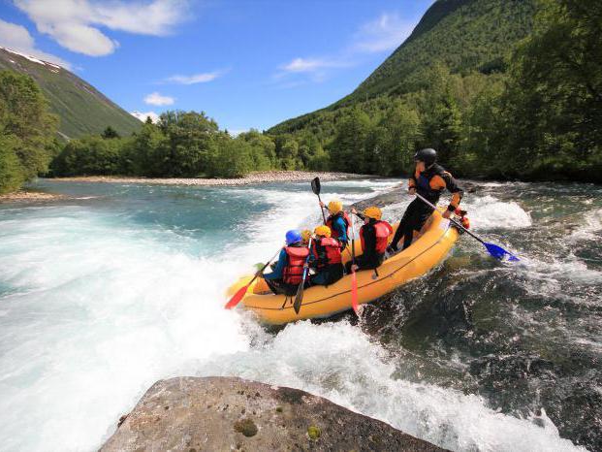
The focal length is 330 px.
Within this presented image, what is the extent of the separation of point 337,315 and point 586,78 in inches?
677

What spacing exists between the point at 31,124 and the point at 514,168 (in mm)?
38268

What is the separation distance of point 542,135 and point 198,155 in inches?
1717

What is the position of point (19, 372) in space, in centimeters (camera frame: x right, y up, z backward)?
(-356, -186, -425)

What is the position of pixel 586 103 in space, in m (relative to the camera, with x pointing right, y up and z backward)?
(12.88, 5.53, -14.73)

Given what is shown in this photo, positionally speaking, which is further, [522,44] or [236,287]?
[522,44]

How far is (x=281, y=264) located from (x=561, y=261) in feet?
14.5

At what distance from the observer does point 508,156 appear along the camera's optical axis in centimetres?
1887

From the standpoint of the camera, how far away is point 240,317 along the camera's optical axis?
18.3ft

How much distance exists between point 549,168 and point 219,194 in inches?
854

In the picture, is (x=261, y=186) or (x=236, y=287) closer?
(x=236, y=287)

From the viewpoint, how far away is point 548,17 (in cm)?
1629

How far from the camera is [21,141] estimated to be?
2814 cm

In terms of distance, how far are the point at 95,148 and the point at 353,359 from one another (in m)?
75.1

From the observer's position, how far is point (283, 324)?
5.20 m

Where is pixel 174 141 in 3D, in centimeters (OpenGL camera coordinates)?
(-1938, 1297, -5082)

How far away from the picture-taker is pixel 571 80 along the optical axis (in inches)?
593

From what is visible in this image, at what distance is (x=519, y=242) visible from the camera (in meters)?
6.32

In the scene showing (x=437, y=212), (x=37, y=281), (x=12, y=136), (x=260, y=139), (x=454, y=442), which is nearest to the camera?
(x=454, y=442)

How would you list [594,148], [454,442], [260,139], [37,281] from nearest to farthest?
[454,442] < [37,281] < [594,148] < [260,139]

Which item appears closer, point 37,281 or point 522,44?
point 37,281

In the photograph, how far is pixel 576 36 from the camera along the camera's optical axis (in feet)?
47.5

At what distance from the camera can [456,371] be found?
11.1 ft
